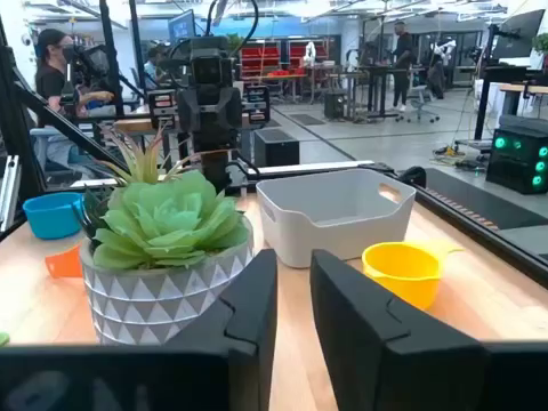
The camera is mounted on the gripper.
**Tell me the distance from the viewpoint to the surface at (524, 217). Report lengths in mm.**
2711 millimeters

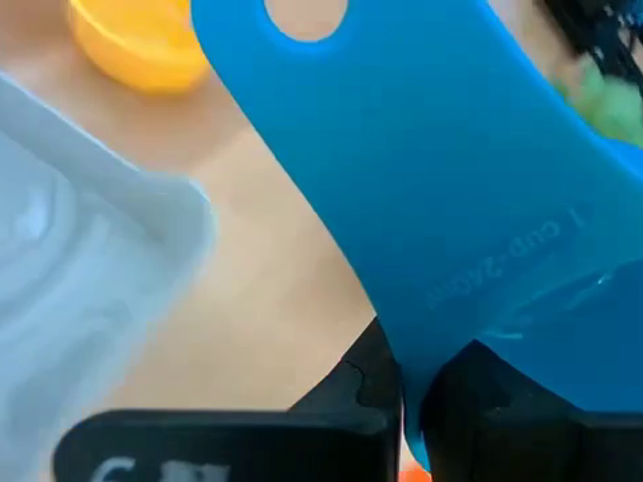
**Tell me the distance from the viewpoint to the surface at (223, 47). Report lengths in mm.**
64 millimeters

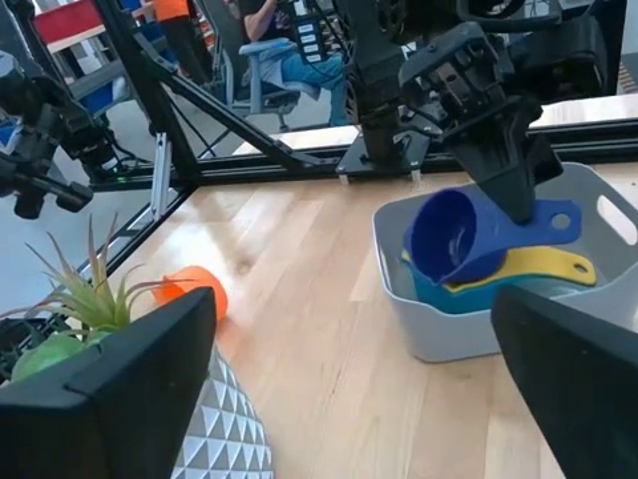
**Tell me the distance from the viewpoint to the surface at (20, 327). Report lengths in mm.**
536 millimeters

